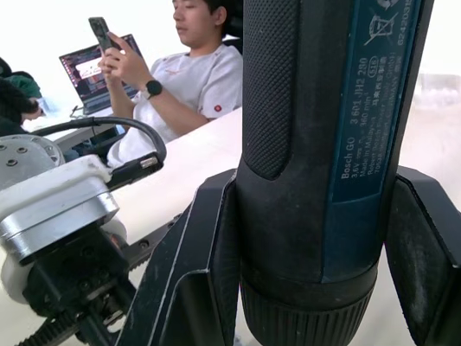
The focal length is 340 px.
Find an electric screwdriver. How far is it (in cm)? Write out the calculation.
Pixel: (316, 172)
Edge pixels: (242, 154), (397, 160)
Apparent size = sqrt((397 - 242)**2 + (160 - 154)**2) = 155 px
True size ~ 3.3 cm
Distance = focal length * true size / apparent size = 340 * 3.3 / 155 = 7.2 cm
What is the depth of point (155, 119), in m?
0.937
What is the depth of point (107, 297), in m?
0.161
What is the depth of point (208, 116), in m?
0.941
